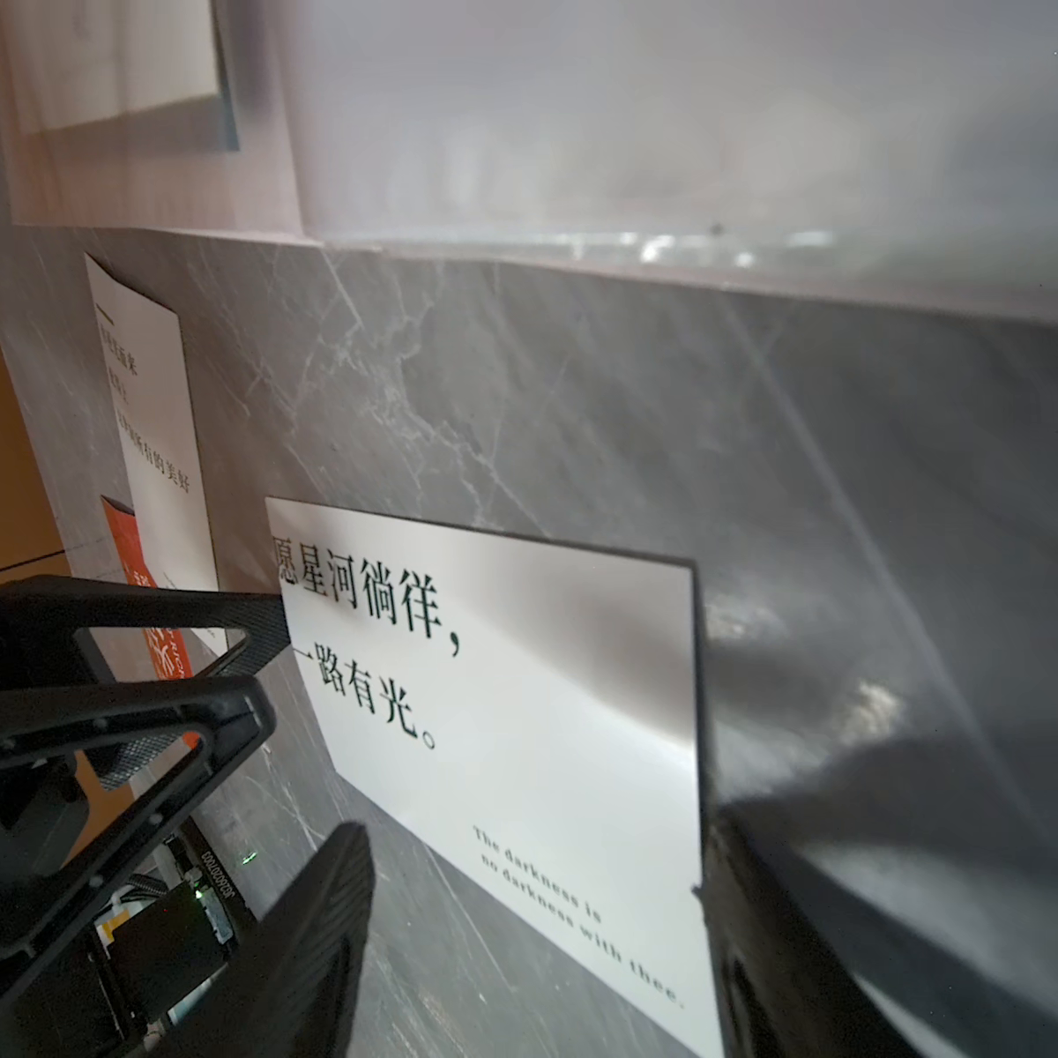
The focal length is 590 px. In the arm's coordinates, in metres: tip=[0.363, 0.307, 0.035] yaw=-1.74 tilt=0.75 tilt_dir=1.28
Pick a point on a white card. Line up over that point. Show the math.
White card: at (535, 762)
Spot straight below the gripper: (614, 777)
Gap right in the picture ≈ -0.020 m
Gap up in the picture ≈ -0.008 m (as if seen from straight overhead; perspective puts the point's pixel above the landing spot)
Picture right, in the arm's axes = (cos(yaw), sin(yaw)) = (cos(-1.74), sin(-1.74)) = (-0.168, -0.986)
Picture up, in the arm's axes = (-sin(yaw), cos(yaw)) = (0.986, -0.168)
Move = gap right × picture right + gap up × picture up = -0.020 × (-0.168, -0.986) + (-0.008) × (0.986, -0.168) = (-0.005, 0.021) m
Goal = tip + move = (0.363, 0.307) + (-0.005, 0.021) = (0.358, 0.328) m
Distance to move = √((-0.005)² + 0.021²) = 0.022 m
Lined up already (within 0.02 m)? 0.022 ≥ 0.02, so no
